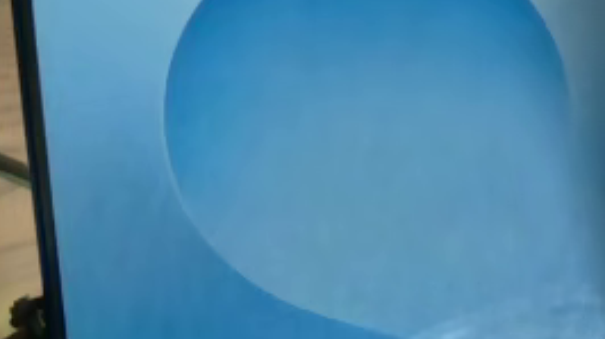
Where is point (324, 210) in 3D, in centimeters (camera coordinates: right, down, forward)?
(0.3, 0.4, 8.2)

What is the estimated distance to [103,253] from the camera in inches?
3.34

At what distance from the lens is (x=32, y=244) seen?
35.6cm

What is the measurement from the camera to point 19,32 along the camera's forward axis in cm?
7.8

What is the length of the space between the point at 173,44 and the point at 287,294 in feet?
0.100

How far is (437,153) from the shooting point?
0.259 ft

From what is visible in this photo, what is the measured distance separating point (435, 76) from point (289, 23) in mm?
16

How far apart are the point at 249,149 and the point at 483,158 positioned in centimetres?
2.5

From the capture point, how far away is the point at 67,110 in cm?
8.0

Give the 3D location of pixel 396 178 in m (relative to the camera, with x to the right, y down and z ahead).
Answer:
(0.010, 0.001, 0.080)

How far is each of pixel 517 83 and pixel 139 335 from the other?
0.051 m

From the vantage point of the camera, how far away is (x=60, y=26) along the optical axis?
3.05 inches

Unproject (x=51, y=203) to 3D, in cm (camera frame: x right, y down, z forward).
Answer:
(-2.7, 0.4, 8.3)

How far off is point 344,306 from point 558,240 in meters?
0.025

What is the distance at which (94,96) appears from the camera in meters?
0.080

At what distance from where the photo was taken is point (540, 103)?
76 mm

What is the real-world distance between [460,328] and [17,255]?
30.7 centimetres

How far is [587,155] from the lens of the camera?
0.254 feet
